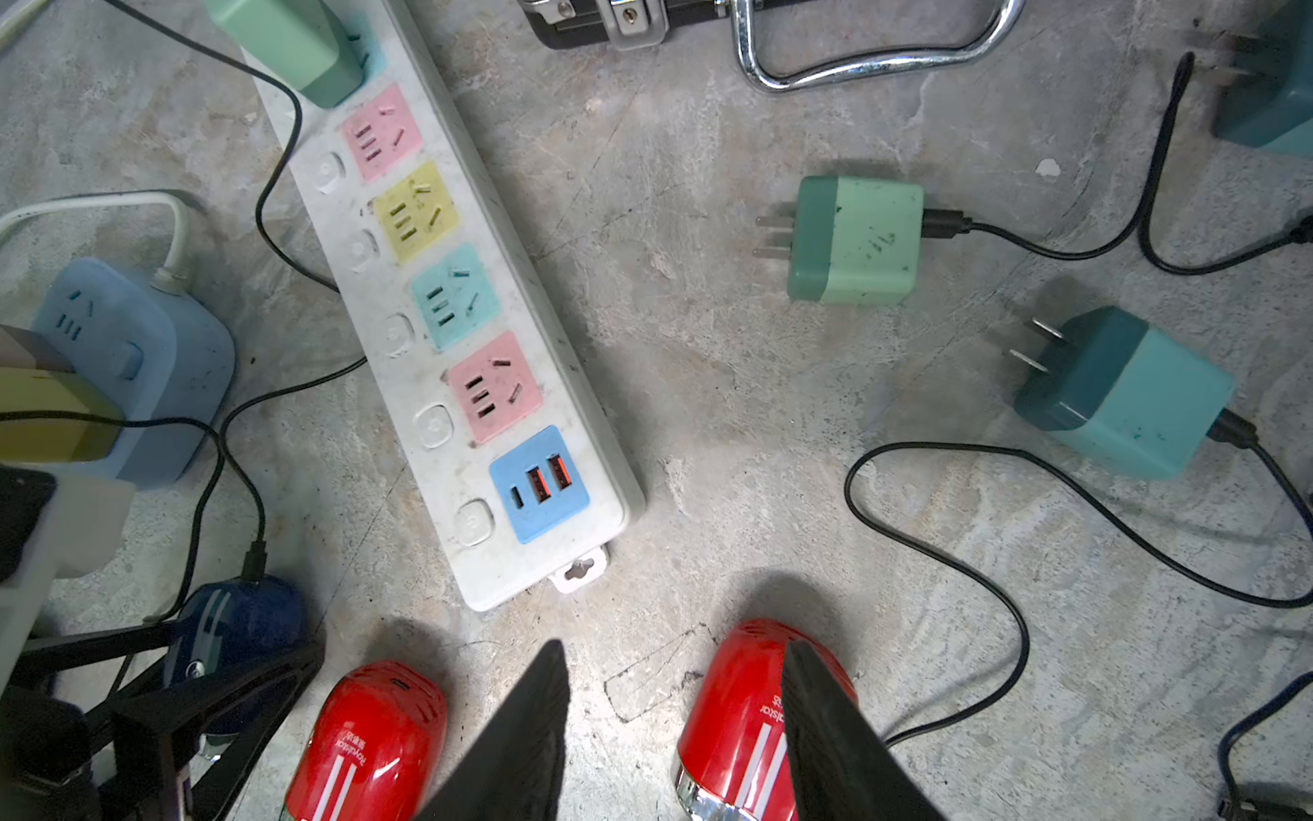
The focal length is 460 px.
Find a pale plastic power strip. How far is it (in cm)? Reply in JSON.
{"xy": [407, 215], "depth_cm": 20.4}
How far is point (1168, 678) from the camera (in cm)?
17.0
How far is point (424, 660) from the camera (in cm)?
21.7
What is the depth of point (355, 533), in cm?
22.8
